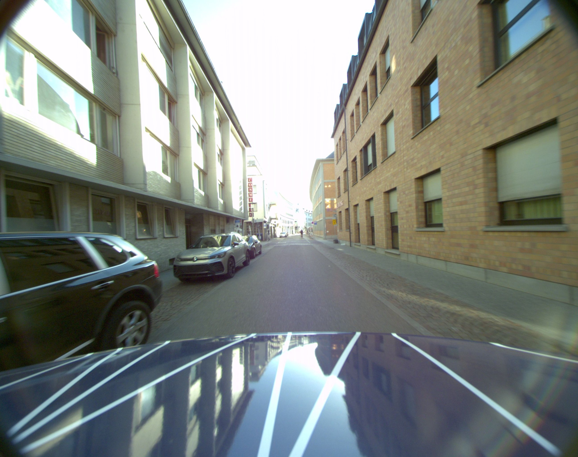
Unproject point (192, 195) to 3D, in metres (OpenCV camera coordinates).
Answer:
(-5.13, -1.86, 10.67)

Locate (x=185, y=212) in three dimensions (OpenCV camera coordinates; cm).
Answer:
(-605, -105, 1175)

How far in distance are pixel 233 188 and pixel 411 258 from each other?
16.0 meters

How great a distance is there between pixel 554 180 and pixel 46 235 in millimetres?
11276

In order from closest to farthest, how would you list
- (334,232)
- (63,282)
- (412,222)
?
(63,282)
(412,222)
(334,232)

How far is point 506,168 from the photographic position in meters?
4.95

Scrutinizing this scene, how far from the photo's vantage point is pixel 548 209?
172 inches

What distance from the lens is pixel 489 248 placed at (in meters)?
5.10

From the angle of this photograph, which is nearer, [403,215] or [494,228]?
[494,228]

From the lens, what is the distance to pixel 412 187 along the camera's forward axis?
8.39 m

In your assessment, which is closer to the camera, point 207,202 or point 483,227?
point 483,227

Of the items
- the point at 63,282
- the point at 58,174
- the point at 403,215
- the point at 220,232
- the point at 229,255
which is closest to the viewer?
the point at 63,282

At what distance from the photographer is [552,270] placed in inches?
152

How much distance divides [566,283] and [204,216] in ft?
49.4

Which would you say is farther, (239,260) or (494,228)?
(239,260)

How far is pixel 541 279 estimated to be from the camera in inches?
159

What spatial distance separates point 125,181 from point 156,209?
2.10 m

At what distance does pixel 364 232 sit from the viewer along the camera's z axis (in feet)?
47.3

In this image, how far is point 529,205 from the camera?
447 centimetres

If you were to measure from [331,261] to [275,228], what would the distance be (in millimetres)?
44275

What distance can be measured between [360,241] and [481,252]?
10.1 m

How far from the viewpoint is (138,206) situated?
8.17 m

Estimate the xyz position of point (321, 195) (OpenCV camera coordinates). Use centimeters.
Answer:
(583, -660, 3774)
